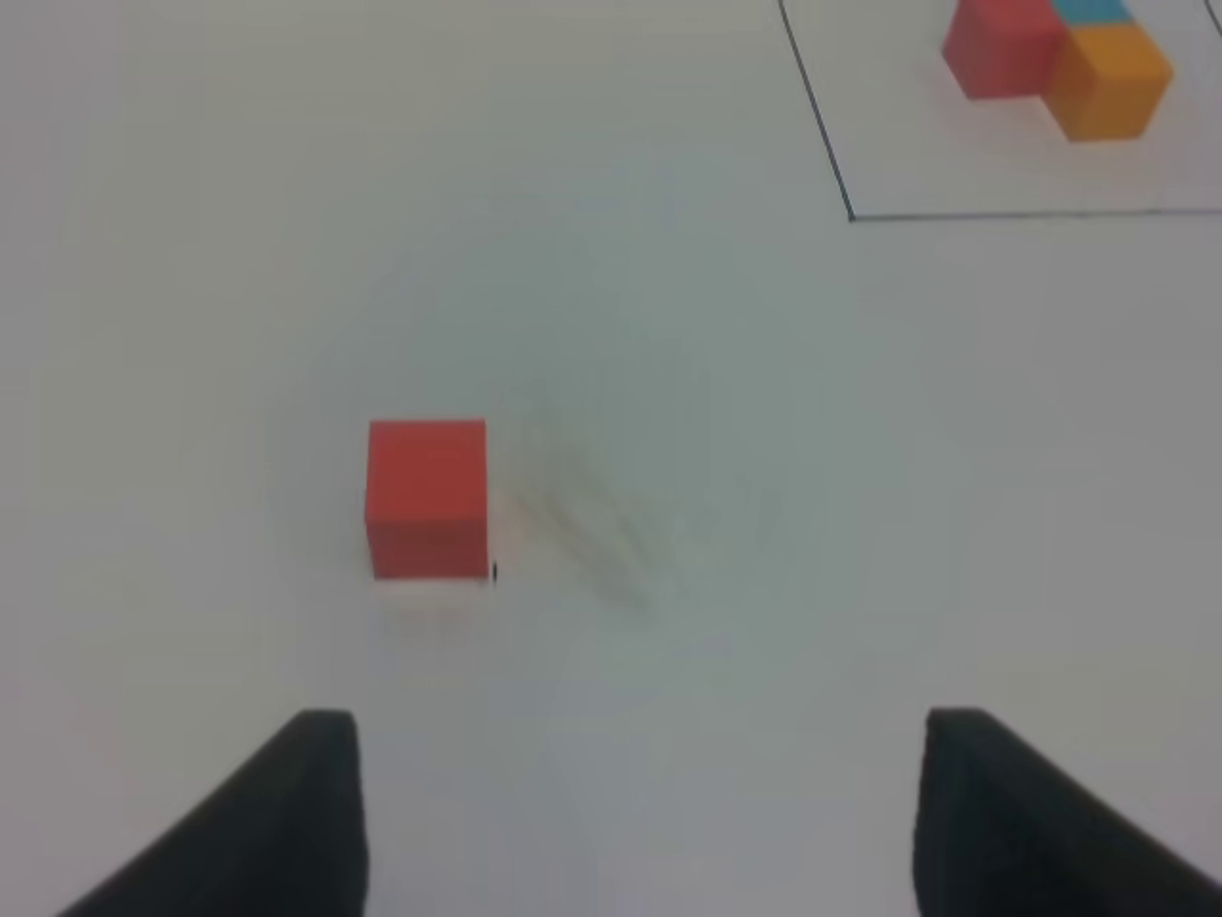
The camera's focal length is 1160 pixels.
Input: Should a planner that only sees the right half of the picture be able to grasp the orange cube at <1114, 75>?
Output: yes
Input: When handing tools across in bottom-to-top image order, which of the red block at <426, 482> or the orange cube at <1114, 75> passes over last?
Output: the orange cube
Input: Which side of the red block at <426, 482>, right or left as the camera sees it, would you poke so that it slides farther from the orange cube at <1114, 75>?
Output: right
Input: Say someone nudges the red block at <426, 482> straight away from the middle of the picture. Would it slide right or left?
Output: left
